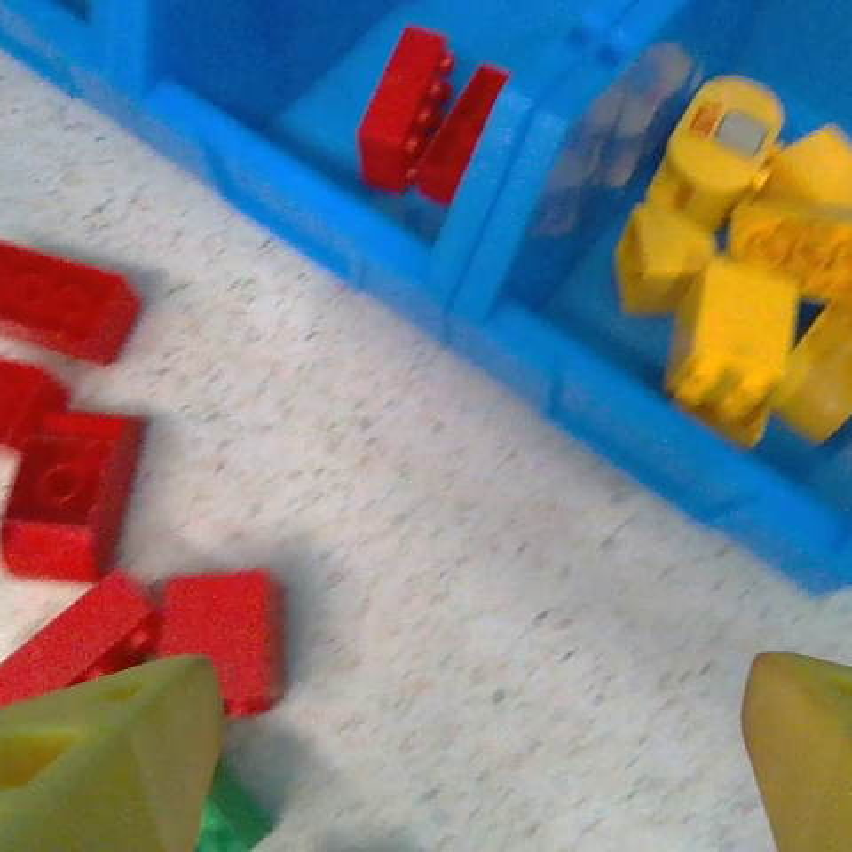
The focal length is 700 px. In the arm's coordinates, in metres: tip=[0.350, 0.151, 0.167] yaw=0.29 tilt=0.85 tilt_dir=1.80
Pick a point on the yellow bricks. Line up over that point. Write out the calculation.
Yellow bricks: pixel (753, 249)
Spot straight below the gripper: (448, 708)
Offset right in the picture ~ 0.123 m
Offset up in the picture ~ 0.173 m
Picture right, in the arm's axes = (cos(yaw), sin(yaw)) = (cos(0.29), sin(0.29)) = (0.958, 0.286)
Picture up, in the arm's axes = (-sin(yaw), cos(yaw)) = (-0.286, 0.958)
Move = offset right * picture right + offset up * picture up = 0.123 * (0.958, 0.286) + 0.173 * (-0.286, 0.958) = (0.068, 0.201) m
New position = tip + move = (0.350, 0.151) + (0.068, 0.201) = (0.418, 0.352) m
Length of the move = sqrt(0.068**2 + 0.201**2) = 0.212 m
Lined up before moving (within 0.02 m)? 0.212 >= 0.02, so no
